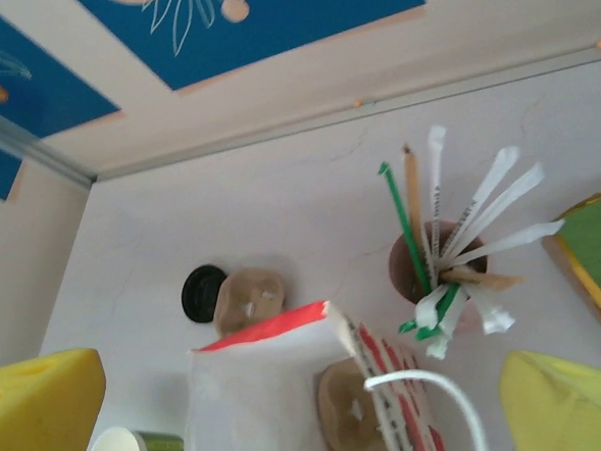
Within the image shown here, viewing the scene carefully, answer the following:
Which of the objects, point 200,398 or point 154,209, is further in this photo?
point 154,209

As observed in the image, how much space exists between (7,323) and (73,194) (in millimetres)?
314

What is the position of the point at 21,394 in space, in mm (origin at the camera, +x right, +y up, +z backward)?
(-49, -30, -69)

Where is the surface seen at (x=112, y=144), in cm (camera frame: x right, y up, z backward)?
(-39.5, 17.1, -83.5)

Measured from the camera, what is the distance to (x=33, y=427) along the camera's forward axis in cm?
7.1

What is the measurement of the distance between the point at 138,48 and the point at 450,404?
24.92 inches

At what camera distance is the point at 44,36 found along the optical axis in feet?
1.921

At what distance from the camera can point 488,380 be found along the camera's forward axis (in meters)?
0.422

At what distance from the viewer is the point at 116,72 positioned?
645mm

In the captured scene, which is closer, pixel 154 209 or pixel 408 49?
pixel 408 49

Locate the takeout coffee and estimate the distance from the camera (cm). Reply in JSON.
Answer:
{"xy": [349, 421], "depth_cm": 45.0}

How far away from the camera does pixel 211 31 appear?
55.6cm

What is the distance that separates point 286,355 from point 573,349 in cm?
29.0

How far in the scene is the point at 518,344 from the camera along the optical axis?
0.423m

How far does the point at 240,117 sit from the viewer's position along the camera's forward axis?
72.6 centimetres

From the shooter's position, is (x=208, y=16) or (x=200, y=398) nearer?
(x=200, y=398)

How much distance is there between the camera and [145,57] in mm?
611

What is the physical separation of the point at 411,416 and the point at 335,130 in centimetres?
47.0
